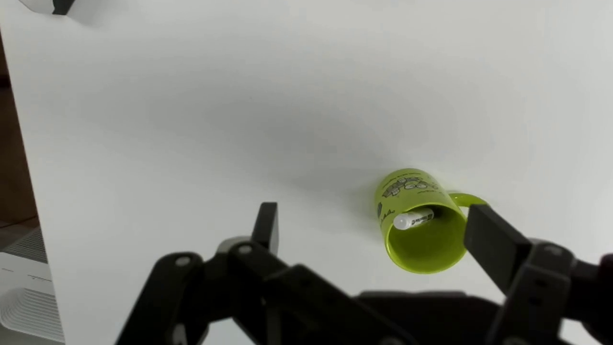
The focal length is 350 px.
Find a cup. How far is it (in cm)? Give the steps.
Pixel: (424, 247)
Endpoints: (399, 266), (438, 183)
Apparent span = sqrt((438 - 399)^2 + (266 - 183)^2) = 92 px
True span: about 10.0 cm
Distance = focal length * true span / apparent span = 350 * 10.0 / 92 = 38.0 cm
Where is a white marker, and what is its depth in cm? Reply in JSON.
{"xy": [414, 218], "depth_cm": 33.8}
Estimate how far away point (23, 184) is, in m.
1.388
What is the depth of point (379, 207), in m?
0.403
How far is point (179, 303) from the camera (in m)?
0.090
